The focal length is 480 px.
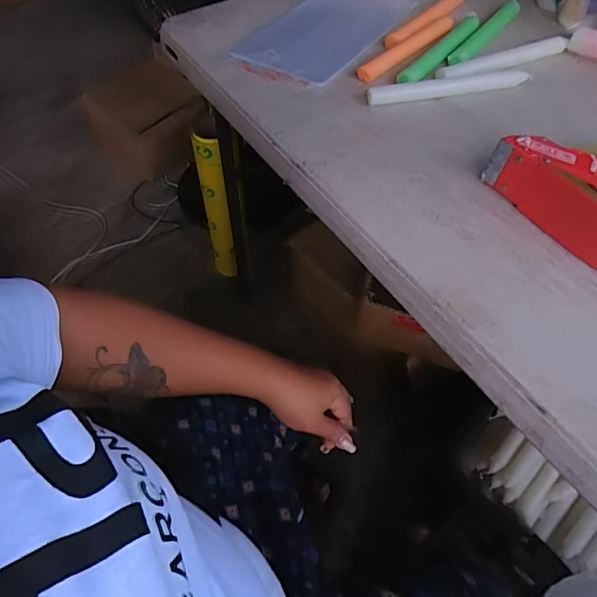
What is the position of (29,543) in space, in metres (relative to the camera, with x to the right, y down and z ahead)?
(-0.097, 0.086, 0.182)

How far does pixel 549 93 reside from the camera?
1.872 feet

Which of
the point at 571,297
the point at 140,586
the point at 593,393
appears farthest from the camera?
the point at 571,297

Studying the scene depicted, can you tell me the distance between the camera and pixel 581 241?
42.4 centimetres

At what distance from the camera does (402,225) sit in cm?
46.0

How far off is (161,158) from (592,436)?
1504 mm

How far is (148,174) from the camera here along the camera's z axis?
1.632 metres

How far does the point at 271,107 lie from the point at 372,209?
212 millimetres

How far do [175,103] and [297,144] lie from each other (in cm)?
109.8

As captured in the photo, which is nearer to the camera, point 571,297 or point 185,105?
point 571,297

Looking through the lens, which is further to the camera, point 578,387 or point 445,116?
point 445,116

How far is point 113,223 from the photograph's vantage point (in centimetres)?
147.5

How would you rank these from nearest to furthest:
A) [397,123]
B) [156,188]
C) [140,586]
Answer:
[140,586]
[397,123]
[156,188]

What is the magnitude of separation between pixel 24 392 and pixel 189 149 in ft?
4.707

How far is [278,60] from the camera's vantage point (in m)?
0.613

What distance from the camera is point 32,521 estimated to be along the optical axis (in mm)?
188

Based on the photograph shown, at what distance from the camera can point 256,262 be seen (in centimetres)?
131.8

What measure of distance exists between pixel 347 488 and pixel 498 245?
0.744 meters

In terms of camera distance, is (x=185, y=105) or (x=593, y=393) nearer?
(x=593, y=393)

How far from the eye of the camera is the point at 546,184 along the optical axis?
16.60 inches

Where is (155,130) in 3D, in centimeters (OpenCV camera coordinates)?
(-47.2, -55.9, 149.4)

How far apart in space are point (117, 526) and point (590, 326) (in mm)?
368

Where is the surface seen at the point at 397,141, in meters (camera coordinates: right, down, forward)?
(0.109, -0.176, 0.513)
